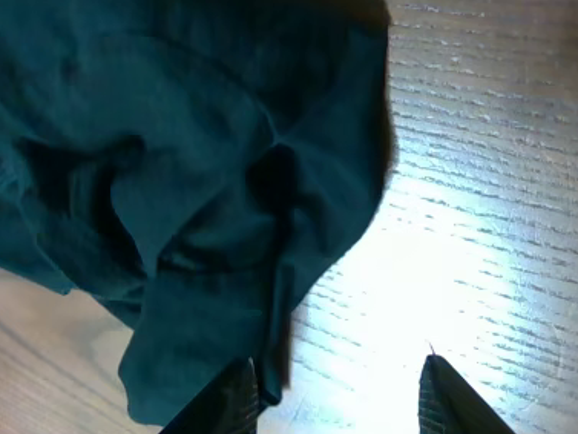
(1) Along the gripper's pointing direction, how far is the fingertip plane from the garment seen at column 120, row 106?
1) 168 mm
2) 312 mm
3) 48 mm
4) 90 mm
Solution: 4) 90 mm
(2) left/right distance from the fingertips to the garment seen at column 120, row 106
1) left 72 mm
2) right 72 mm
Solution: 1) left 72 mm
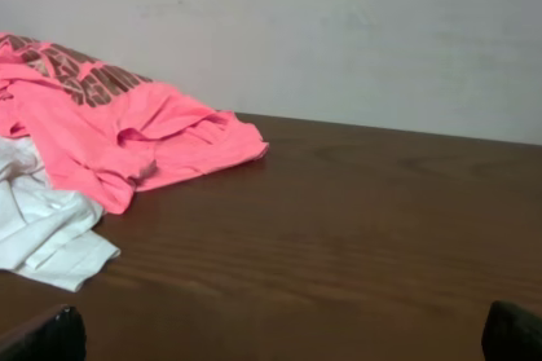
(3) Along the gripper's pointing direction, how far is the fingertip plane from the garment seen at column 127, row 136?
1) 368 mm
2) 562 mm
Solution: 1) 368 mm
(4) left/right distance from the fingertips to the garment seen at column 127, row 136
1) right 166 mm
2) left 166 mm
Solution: 2) left 166 mm
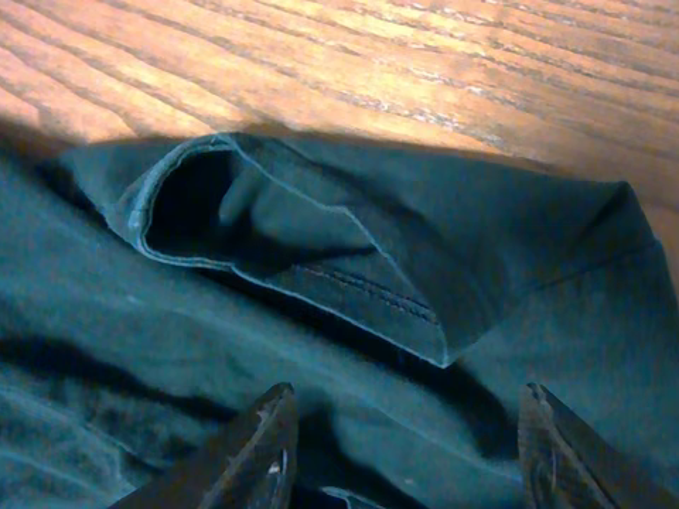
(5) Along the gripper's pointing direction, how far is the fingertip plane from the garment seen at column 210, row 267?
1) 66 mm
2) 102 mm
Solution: 1) 66 mm
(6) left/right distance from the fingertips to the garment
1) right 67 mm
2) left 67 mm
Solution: 2) left 67 mm
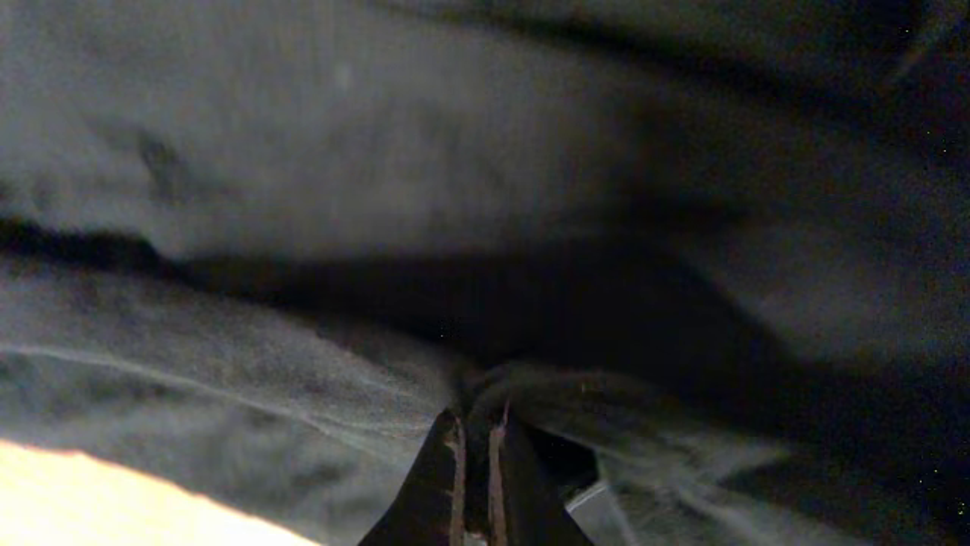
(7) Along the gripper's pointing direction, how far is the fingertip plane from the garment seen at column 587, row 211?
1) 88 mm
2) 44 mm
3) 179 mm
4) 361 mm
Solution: 2) 44 mm
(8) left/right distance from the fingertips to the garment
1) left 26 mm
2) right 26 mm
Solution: 2) right 26 mm
